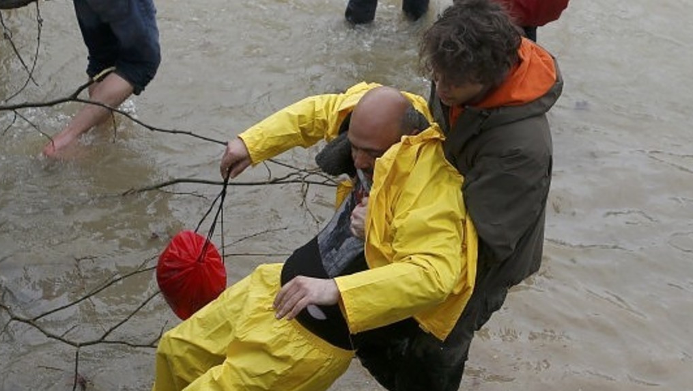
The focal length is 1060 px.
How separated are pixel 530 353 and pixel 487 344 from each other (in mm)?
192

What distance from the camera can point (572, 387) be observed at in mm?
4464

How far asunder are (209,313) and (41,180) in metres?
2.48

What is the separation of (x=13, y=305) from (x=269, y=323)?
180 centimetres

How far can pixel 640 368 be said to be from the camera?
465 centimetres

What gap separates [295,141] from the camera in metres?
3.46

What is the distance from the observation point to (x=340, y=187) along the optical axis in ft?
11.4

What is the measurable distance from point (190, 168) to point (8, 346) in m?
1.76

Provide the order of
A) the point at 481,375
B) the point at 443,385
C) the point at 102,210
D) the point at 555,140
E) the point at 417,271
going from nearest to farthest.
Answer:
1. the point at 417,271
2. the point at 443,385
3. the point at 481,375
4. the point at 102,210
5. the point at 555,140

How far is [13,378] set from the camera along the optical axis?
4.15 metres

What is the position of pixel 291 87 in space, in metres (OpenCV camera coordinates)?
(-0.35, -0.69, 6.80)

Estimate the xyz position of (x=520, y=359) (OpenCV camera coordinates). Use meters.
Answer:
(0.76, 0.71, 4.58)

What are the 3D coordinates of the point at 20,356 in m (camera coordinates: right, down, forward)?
(-1.32, 0.65, 4.27)

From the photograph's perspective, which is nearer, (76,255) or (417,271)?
(417,271)

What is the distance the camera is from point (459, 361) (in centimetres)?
339

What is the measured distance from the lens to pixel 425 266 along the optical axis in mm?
2800

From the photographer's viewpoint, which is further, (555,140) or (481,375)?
(555,140)

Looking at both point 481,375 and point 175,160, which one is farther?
point 175,160

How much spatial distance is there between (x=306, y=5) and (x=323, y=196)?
106 inches

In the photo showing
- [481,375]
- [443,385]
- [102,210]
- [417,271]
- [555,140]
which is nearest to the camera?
[417,271]

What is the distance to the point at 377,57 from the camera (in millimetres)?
7298

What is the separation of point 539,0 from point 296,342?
10.7ft

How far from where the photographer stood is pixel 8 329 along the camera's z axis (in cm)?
440
